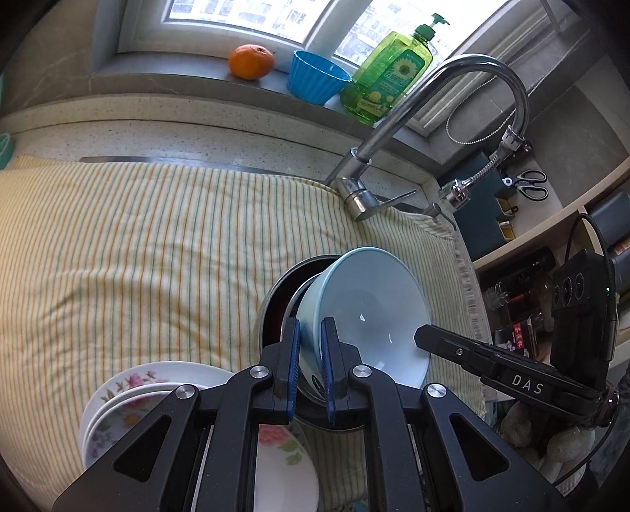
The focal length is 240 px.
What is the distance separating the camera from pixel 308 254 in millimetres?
278

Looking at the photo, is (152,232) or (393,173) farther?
(393,173)

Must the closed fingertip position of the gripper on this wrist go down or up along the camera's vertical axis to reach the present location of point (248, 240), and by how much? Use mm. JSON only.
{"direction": "up", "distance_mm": 58}

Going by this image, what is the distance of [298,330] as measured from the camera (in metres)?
0.11

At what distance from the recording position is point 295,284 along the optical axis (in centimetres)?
17.2

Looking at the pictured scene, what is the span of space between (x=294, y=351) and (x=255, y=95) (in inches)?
15.30

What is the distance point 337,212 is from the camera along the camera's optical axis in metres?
0.33

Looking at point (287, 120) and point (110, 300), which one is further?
point (287, 120)

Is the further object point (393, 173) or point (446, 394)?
point (393, 173)

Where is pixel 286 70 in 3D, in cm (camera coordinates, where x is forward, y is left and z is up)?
(36.6, 4.8, 37.7)

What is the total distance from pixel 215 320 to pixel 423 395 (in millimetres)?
179

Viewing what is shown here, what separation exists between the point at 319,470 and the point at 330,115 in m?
0.52

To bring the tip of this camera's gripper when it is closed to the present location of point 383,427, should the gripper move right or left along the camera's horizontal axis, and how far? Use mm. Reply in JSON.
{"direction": "right", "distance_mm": 20}

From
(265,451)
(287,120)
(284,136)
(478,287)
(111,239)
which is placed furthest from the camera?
(478,287)

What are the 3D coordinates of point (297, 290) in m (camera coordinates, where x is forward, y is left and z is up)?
(0.166, 0.010, -0.019)

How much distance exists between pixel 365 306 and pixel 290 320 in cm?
6.8

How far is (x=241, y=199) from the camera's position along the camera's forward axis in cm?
27.0

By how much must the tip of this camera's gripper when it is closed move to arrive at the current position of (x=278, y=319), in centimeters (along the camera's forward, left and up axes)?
(2.6, 2.1, -0.3)

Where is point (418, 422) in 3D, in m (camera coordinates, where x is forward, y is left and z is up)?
(0.061, -0.035, -0.052)

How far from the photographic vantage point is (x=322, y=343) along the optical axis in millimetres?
101

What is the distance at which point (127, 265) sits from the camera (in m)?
0.18

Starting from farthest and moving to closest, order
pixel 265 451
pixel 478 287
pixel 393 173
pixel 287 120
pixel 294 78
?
pixel 393 173 > pixel 478 287 > pixel 287 120 > pixel 294 78 > pixel 265 451

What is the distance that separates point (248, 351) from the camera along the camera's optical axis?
0.665 feet

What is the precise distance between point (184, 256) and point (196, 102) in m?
0.26

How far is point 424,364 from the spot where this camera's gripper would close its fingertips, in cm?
9.3

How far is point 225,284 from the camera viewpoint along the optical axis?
215mm

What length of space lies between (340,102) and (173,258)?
16.41 inches
